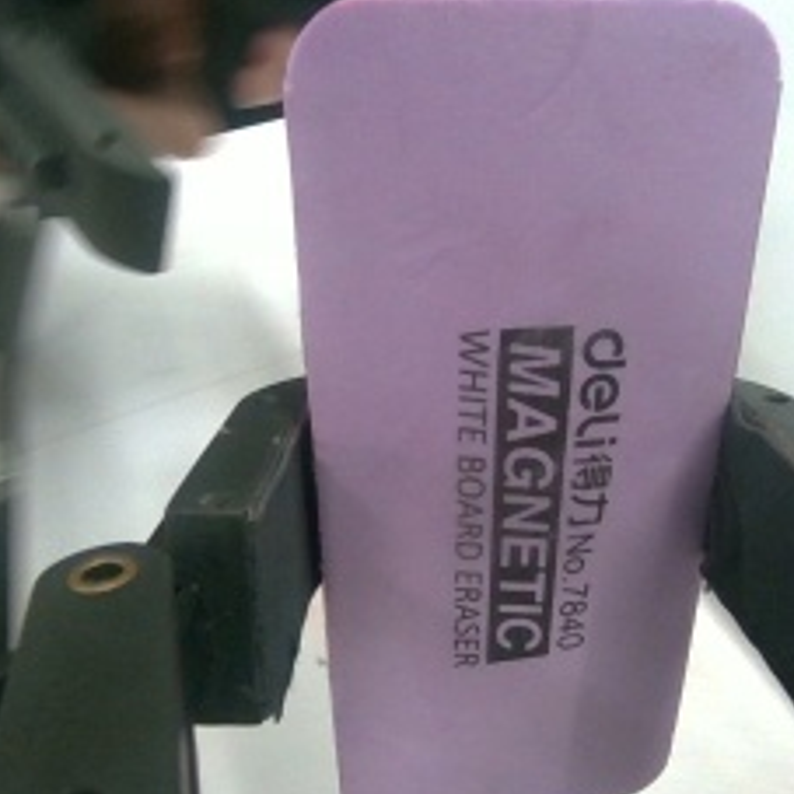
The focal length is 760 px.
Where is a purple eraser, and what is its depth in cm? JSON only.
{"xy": [533, 131], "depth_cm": 7.1}
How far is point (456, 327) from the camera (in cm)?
7.8
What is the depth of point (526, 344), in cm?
7.9
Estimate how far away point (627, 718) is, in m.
0.096
